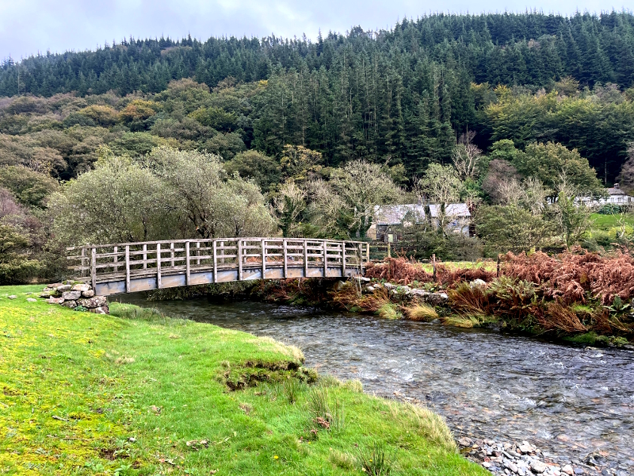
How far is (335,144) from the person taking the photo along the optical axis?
63906 millimetres

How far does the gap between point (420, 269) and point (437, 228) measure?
14.3 meters

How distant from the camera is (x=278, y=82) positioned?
77.1m

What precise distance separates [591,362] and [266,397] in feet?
33.7

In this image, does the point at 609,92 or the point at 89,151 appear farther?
the point at 609,92

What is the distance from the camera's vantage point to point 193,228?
27.2m

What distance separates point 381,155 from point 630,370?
175 ft

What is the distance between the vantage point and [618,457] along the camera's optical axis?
6668mm

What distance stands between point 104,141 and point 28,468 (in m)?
69.6

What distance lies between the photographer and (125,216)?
24.2 metres

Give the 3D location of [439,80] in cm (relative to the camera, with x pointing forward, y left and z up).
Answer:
(7569, -2459, 3159)

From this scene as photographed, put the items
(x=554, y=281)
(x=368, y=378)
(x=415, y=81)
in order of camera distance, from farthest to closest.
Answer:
(x=415, y=81), (x=554, y=281), (x=368, y=378)

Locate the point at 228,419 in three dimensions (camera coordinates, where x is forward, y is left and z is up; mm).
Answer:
(6453, 1513, -3101)

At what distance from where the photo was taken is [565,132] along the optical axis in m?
62.9

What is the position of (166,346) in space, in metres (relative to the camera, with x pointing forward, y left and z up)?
(10.99, 4.38, -3.16)

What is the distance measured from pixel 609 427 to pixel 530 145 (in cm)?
5463

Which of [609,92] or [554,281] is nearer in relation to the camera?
[554,281]

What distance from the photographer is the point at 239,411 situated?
22.3ft

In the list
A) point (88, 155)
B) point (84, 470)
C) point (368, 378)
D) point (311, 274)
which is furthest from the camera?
point (88, 155)

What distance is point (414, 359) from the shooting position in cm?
1243

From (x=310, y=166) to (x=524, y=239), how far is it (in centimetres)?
3133

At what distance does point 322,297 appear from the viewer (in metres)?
25.5
